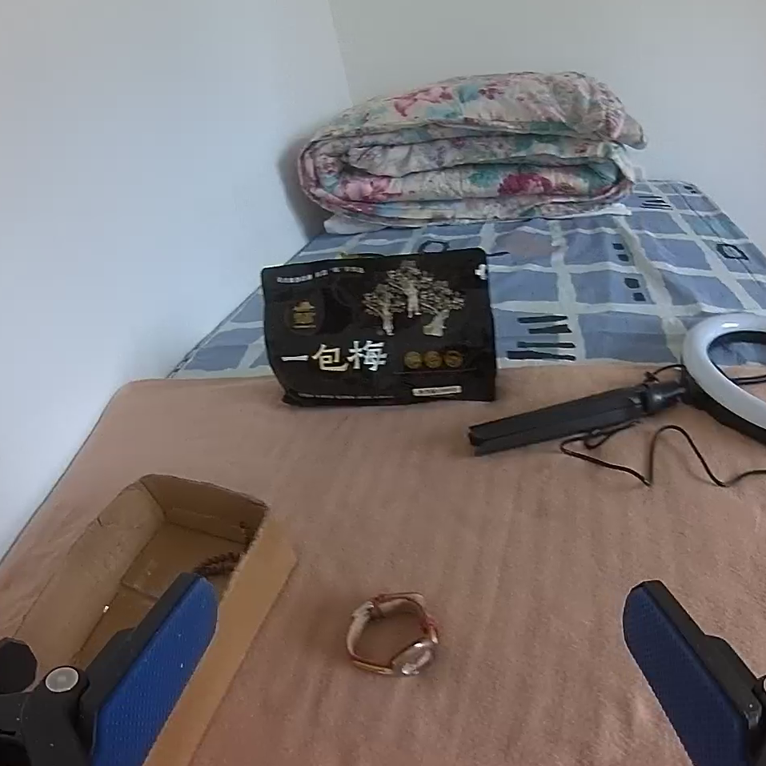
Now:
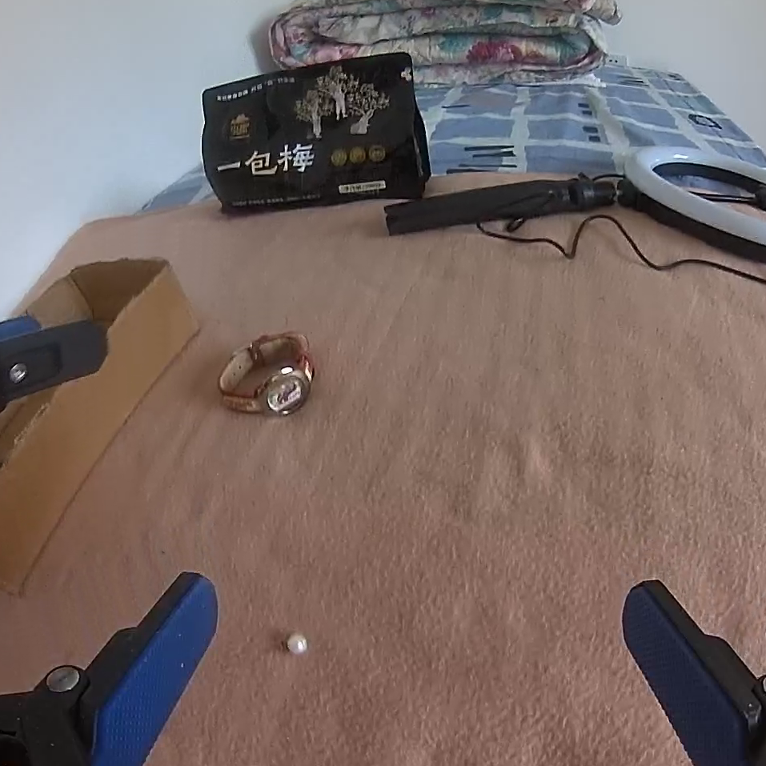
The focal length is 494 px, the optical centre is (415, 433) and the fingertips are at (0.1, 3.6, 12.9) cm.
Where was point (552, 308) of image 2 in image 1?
[641, 549]
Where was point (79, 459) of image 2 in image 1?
[205, 710]
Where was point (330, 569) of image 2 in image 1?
out of view
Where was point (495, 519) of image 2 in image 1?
out of view
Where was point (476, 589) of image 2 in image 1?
out of view
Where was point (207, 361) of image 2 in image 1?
[318, 606]
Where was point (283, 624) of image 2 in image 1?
out of view
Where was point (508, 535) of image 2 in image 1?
out of view
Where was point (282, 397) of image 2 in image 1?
[413, 663]
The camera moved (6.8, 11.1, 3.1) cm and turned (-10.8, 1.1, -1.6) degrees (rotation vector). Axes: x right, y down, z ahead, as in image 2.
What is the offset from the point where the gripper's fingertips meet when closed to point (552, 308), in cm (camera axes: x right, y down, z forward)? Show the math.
Same point in image 1: (641, 549)
Lens distortion: too large to triangulate
Depth ~ 31.4 cm
Right of the camera ~ 9.2 cm
Down from the camera ~ -8.3 cm
From the fingertips = (right, down, depth) - fingertips = (9.2, -8.3, 31.4) - (0.1, 3.6, 12.9) = (9.1, -11.9, 18.5) cm
Would the fingertips close on that exact spot? no
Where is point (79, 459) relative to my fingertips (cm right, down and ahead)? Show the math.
Same point in image 1: (205, 710)
Lens distortion: too large to triangulate
Depth ~ 26.6 cm
Right of the camera ~ -21.8 cm
Down from the camera ~ 1.7 cm
From the fingertips = (right, down, depth) - fingertips = (-21.8, 1.7, 26.6) - (0.1, 3.6, 12.9) = (-21.9, -1.9, 13.7) cm
Would the fingertips close on that exact spot? no
